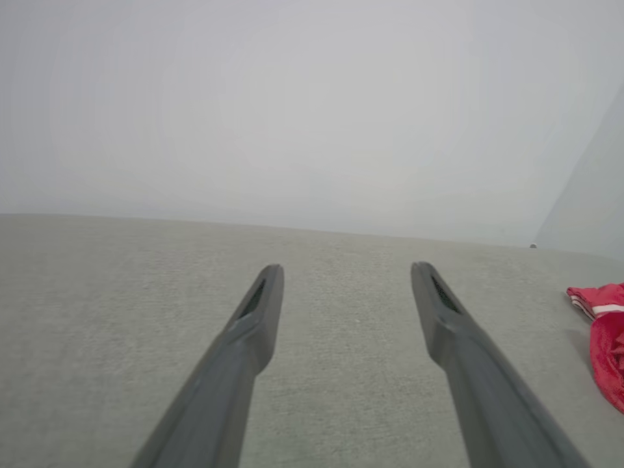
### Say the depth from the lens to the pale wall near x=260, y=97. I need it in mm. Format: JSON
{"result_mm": 439}

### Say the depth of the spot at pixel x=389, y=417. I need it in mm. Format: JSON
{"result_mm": 195}

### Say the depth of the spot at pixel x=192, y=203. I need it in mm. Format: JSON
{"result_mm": 505}

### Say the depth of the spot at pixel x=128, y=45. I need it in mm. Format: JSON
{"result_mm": 389}

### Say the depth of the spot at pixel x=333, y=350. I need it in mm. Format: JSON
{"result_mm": 233}

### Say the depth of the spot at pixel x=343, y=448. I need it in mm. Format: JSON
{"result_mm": 180}

